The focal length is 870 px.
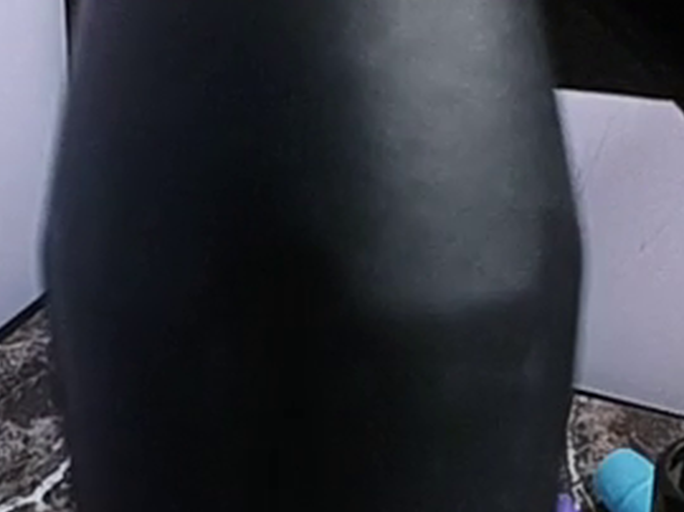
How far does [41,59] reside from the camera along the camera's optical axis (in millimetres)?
741

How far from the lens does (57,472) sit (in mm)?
564

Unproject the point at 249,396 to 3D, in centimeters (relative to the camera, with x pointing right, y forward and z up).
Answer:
(-0.5, 4.3, -0.7)

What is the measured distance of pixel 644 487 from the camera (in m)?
0.53

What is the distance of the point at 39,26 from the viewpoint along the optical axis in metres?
0.73

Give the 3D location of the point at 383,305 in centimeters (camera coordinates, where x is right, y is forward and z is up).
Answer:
(0.2, 4.2, -0.2)

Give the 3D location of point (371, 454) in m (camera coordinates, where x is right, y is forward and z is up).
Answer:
(0.002, 0.044, -0.010)

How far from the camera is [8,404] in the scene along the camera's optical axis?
24.71 inches

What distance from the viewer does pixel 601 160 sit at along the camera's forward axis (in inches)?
26.86

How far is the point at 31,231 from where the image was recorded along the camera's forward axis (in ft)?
2.54

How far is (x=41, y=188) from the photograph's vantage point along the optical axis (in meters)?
0.78

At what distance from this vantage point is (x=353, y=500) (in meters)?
0.04
